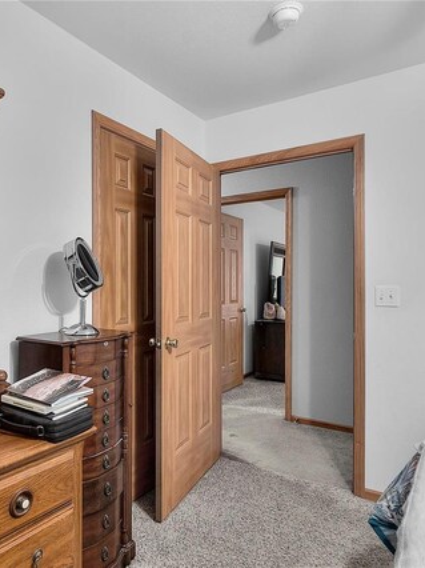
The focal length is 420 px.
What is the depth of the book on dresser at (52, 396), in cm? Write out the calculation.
Opposite edges: (9, 385), (87, 401)
Real size ≈ 26.8 cm
Apparent size = √((87 − 9)² + (401 − 385)²) = 80 px
Distance from the camera = focal length × real size ÷ apparent size = 420 × 26.8 ÷ 80 = 140.7 cm
